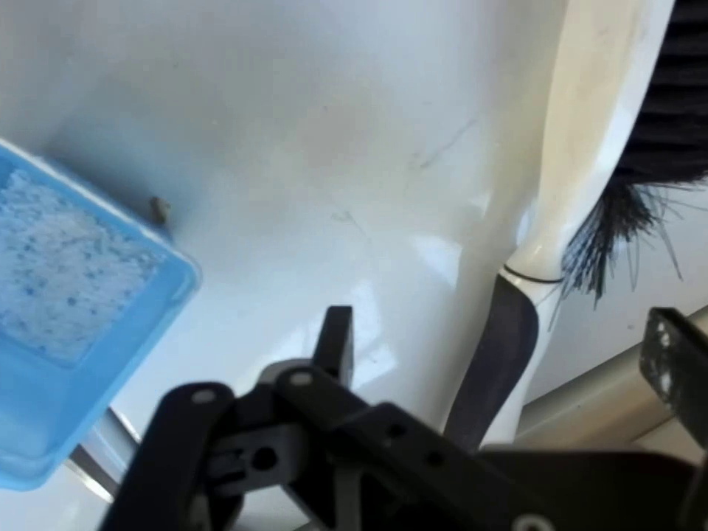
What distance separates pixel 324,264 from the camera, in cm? 18.7 cm.
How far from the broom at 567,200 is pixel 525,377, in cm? I get 6.7 cm.
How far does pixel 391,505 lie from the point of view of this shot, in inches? Maybe 3.6 in.
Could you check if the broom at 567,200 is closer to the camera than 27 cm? Yep.
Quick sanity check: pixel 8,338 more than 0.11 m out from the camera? Yep.
